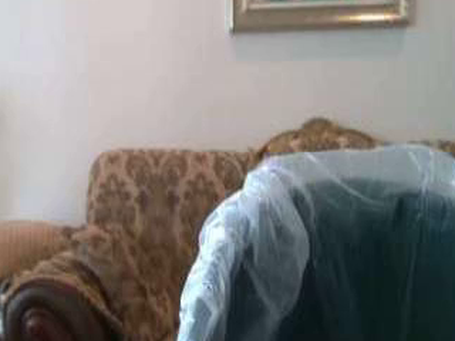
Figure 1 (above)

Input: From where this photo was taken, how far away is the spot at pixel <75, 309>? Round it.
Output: approx. 1.3 metres
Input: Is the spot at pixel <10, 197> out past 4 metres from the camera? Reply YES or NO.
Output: NO
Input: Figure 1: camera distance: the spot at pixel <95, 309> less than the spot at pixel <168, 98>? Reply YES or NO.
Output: YES
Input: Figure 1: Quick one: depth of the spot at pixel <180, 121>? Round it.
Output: approx. 2.3 metres
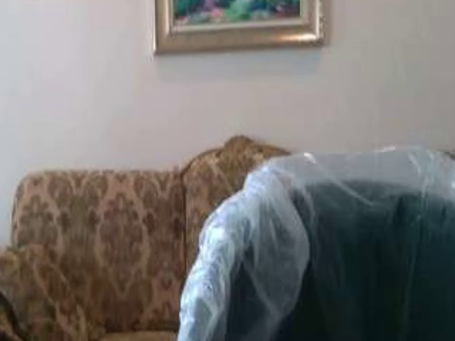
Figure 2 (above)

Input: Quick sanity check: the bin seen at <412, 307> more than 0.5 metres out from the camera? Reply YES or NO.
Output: NO
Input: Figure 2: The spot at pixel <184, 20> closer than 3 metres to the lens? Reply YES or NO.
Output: YES
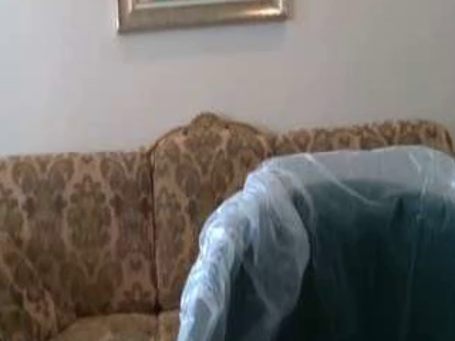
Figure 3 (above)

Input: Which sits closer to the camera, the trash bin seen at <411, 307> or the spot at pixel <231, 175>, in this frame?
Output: the trash bin seen at <411, 307>
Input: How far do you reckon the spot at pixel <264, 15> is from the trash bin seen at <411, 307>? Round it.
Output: approx. 2.1 metres
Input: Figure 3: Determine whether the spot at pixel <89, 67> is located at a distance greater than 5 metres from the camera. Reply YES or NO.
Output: NO
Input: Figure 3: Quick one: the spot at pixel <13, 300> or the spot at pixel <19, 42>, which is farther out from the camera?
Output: the spot at pixel <19, 42>
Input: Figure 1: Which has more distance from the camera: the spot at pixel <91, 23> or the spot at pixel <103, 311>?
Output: the spot at pixel <91, 23>
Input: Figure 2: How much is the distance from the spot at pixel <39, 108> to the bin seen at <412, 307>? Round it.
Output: approx. 2.2 metres
